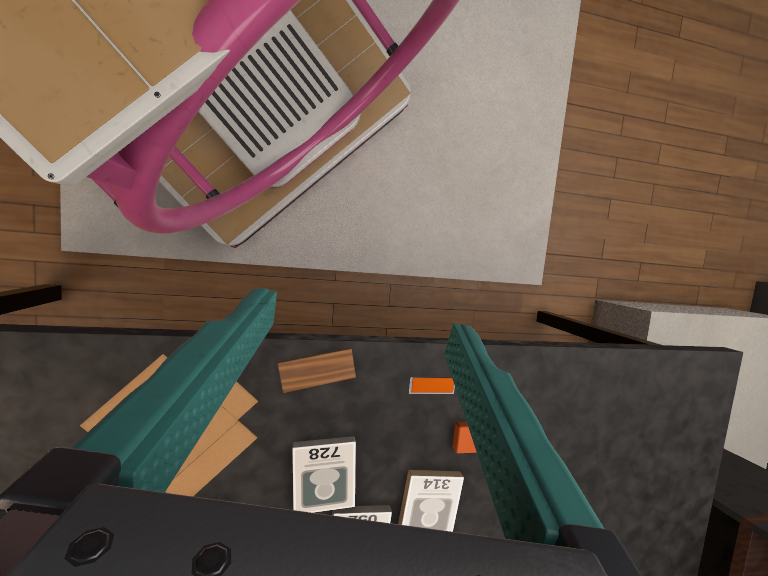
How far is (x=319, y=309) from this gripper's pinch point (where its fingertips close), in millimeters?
1257

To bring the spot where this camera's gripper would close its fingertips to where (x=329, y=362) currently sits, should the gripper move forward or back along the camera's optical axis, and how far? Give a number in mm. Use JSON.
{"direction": "forward", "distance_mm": 522}

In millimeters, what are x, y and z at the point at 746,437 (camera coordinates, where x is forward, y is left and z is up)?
(1599, -1608, -663)

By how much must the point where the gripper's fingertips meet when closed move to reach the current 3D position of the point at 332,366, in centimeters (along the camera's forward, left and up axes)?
(52.4, 8.9, -13.4)

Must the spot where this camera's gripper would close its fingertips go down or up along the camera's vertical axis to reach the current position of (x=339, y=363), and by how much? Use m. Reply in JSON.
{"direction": "down", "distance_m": 0.129}

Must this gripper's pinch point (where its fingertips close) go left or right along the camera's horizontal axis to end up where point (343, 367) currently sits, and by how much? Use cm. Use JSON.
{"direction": "left", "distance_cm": 6.9}

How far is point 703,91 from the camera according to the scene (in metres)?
1.65

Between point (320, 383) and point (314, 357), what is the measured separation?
0.175 ft

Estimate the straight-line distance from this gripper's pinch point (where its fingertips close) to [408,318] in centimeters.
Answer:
132.4

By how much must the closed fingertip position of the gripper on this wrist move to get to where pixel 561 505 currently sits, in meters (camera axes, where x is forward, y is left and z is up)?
(-0.088, -0.049, -0.031)

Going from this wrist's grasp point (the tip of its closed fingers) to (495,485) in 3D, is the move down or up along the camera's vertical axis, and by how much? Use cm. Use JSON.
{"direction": "down", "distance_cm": 3.7}

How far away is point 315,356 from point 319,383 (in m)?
0.05

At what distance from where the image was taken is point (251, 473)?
2.265 feet

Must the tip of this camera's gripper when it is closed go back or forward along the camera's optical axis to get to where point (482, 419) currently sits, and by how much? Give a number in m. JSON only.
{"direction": "back", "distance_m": 0.053}

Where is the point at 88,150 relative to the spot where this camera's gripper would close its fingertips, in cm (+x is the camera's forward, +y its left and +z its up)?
(15.6, 25.6, 14.0)

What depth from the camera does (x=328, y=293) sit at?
4.587 ft

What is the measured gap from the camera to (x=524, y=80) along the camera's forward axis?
1.45 meters

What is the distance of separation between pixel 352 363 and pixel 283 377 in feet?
0.43

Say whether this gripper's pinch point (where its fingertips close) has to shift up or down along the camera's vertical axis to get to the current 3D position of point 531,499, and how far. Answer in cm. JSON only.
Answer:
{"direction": "down", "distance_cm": 3.1}

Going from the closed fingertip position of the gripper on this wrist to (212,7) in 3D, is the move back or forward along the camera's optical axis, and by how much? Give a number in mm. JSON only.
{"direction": "forward", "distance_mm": 152}
